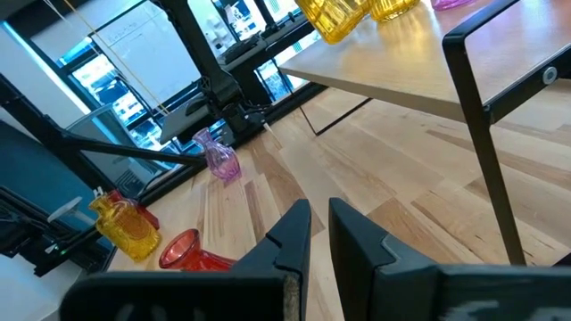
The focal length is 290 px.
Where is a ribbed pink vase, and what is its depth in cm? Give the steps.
Position in the image: (223, 163)
Edge pixels: (207, 160), (230, 147)
Span in the image = sqrt((230 - 207)^2 + (160 - 147)^2) = 26 px
Actual span ≈ 5.3 cm
Depth = focal length * actual span / span in the image = 290 * 5.3 / 26 = 59.1 cm
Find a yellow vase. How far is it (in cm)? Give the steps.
Position in the image: (126, 227)
Edge pixels: (96, 199), (150, 252)
Span in the image = sqrt((150 - 96)^2 + (252 - 199)^2) = 76 px
Actual span ≈ 13.1 cm
Depth = focal length * actual span / span in the image = 290 * 13.1 / 76 = 50.0 cm
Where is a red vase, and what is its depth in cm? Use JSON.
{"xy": [183, 257], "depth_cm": 24.9}
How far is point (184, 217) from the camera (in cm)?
57.2
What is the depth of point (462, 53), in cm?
11.2
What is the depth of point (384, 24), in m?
0.332
